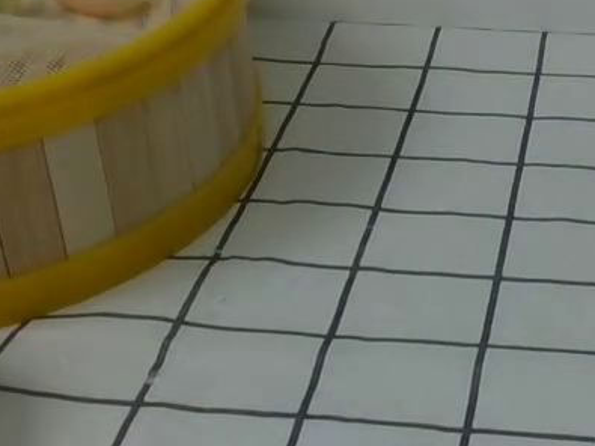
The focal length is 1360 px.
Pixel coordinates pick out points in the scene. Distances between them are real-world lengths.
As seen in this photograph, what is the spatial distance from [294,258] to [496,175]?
0.283ft

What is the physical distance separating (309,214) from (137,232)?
2.48 inches

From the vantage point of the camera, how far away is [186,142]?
469mm

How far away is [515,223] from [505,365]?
0.083 meters

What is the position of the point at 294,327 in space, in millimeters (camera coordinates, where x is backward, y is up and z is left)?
(-429, -33, 1)

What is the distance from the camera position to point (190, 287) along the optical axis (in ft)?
1.497

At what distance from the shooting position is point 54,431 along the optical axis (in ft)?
1.306

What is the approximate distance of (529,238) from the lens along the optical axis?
458mm

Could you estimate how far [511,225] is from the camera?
0.468 m

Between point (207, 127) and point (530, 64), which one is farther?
point (530, 64)

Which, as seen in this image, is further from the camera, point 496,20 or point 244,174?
point 496,20

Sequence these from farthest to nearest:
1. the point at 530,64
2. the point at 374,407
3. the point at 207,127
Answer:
the point at 530,64, the point at 207,127, the point at 374,407

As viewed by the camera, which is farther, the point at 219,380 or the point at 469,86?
the point at 469,86

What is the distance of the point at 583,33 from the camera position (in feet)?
1.990

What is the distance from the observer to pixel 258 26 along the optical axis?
644mm

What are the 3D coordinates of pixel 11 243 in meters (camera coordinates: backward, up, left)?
(-0.439, -0.007, 0.087)

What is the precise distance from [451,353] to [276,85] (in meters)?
0.213

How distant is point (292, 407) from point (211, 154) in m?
0.123

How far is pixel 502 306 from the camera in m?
0.425

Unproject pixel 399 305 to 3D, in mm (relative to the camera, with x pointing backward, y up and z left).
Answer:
(-432, -26, -32)

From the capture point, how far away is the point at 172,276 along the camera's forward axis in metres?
0.464

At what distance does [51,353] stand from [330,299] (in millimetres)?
87

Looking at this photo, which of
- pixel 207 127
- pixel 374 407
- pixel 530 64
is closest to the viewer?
pixel 374 407
